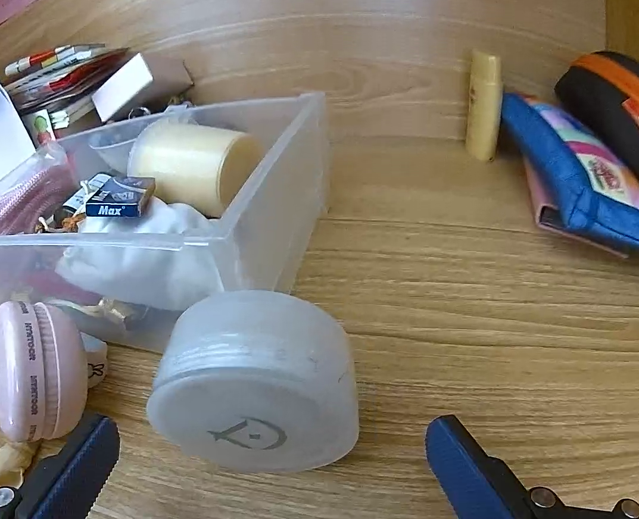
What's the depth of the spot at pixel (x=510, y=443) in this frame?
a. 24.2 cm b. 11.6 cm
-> b
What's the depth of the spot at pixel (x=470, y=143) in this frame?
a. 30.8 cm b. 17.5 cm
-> a
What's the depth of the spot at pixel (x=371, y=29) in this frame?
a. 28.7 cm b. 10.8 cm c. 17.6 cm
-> a
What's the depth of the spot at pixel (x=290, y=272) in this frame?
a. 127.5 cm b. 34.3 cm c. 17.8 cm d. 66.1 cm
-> c
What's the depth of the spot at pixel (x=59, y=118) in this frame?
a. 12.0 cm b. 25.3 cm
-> b
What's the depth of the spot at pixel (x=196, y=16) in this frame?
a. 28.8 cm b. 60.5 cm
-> a
